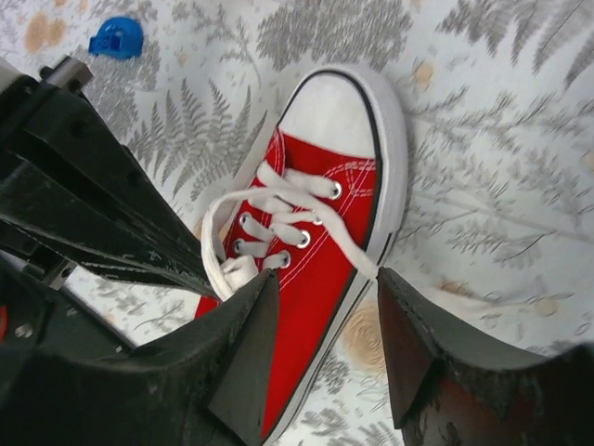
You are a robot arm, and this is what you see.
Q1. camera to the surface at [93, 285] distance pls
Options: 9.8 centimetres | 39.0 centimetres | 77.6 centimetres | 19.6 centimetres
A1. 39.0 centimetres

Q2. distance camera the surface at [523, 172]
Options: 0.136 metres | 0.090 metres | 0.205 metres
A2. 0.205 metres

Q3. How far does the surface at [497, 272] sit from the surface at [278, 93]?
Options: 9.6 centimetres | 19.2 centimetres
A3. 19.2 centimetres

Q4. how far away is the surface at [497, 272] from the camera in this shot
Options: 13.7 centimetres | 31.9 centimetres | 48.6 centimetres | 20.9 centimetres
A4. 20.9 centimetres

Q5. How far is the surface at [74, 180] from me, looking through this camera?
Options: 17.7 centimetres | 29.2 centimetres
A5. 17.7 centimetres

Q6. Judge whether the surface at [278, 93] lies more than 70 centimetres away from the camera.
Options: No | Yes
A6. No

